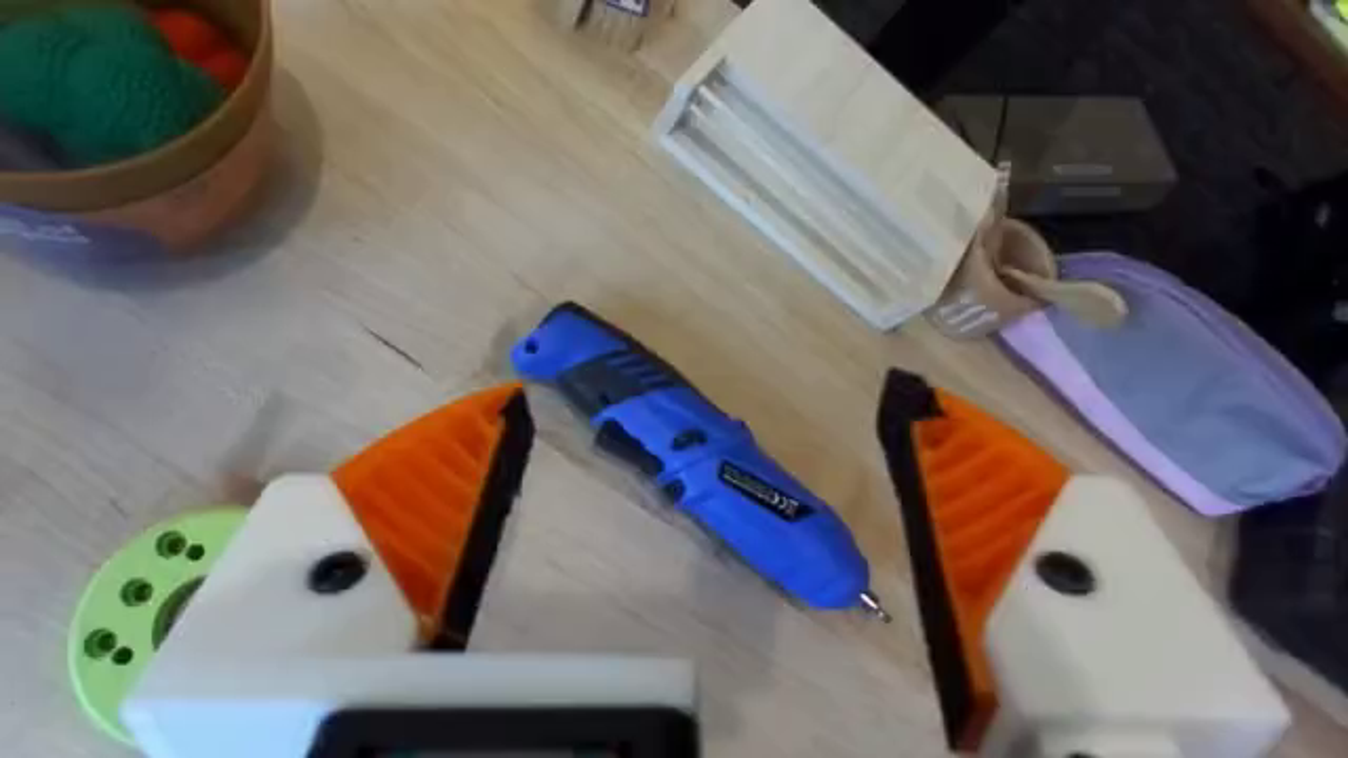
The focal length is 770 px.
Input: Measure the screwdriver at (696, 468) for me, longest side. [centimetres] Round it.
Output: 22
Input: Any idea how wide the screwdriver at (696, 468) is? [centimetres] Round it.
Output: 5
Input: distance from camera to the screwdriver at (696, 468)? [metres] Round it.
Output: 0.35
